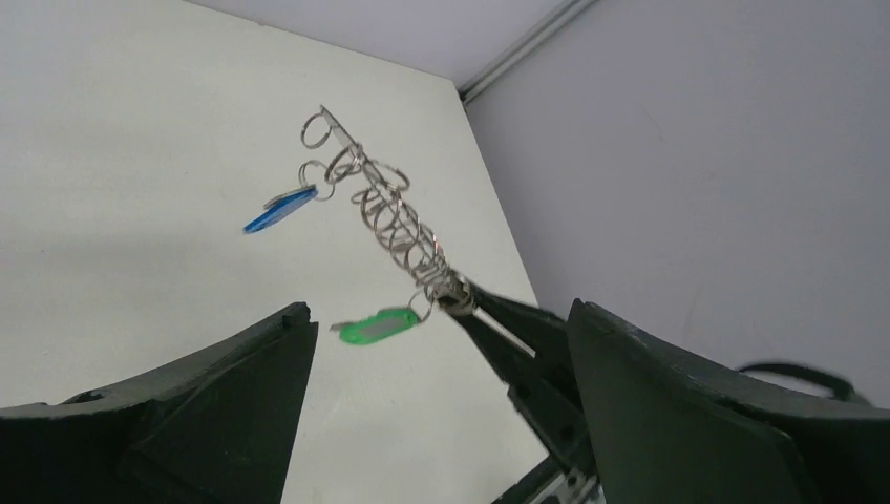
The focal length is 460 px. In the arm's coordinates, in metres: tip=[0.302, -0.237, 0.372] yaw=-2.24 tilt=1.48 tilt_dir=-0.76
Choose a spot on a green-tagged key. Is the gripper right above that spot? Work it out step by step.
Green-tagged key: at (394, 320)
Going straight down, the gripper lands at: (154, 447)
Offset right in the picture ~ 0.041 m
Offset up in the picture ~ 0.039 m
Picture right, in the arm's axes = (cos(yaw), sin(yaw)) = (cos(-2.24), sin(-2.24)) = (-0.620, -0.784)
Picture up, in the arm's axes = (-sin(yaw), cos(yaw)) = (0.784, -0.620)
Move = offset right * picture right + offset up * picture up = 0.041 * (-0.620, -0.784) + 0.039 * (0.784, -0.620) = (0.005, -0.056) m
Target = tip + move = (0.302, -0.237) + (0.005, -0.056) = (0.307, -0.293) m
Length of the move = sqrt(0.005**2 + (-0.056)**2) = 0.056 m
Lined up (within 0.02 m)? 0.056 >= 0.02, so no
